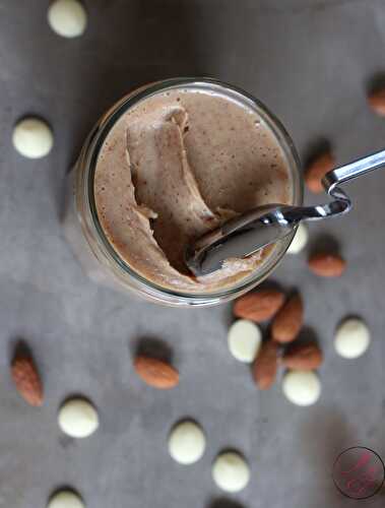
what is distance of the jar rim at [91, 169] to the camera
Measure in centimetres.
36.0
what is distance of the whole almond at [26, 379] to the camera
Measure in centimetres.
41.7
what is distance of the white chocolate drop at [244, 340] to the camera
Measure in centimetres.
43.6
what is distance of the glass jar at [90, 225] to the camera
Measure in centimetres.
36.3
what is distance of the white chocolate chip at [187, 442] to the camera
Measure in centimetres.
43.1
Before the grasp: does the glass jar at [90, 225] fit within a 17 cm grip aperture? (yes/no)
Yes.
